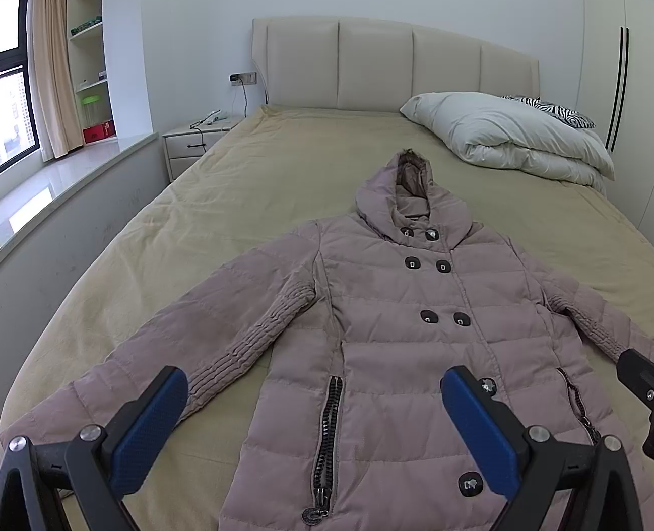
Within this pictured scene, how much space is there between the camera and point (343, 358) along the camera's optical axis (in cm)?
33.0

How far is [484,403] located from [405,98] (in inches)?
71.99

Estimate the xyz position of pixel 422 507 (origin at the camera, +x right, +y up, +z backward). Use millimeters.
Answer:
(83, -200, -192)

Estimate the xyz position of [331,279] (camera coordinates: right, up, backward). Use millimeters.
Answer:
(6, -19, -430)

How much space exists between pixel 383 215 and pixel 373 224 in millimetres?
29

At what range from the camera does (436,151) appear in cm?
108.3

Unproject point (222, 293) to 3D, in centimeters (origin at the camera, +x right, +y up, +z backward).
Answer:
(-13.8, -3.7, -39.3)

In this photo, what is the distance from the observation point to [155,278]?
43.8 centimetres

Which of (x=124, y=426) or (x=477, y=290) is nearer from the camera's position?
(x=124, y=426)

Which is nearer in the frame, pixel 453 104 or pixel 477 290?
pixel 477 290

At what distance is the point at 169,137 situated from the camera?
160.9cm

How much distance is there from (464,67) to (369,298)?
1.754m

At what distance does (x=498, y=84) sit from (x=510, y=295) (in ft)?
5.676

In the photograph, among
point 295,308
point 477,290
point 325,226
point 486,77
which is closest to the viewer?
point 295,308

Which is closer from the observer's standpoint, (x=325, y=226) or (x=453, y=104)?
(x=325, y=226)

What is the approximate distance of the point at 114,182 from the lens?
1254 mm

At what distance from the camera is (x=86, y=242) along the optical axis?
3.640 ft

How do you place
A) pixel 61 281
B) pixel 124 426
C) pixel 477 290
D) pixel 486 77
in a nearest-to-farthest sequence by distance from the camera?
pixel 124 426, pixel 477 290, pixel 61 281, pixel 486 77

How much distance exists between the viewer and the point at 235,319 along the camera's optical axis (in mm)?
368

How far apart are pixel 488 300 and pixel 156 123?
6.576ft

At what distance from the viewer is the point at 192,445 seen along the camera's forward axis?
0.247 m

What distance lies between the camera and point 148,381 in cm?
28.3

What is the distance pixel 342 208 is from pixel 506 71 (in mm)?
1717
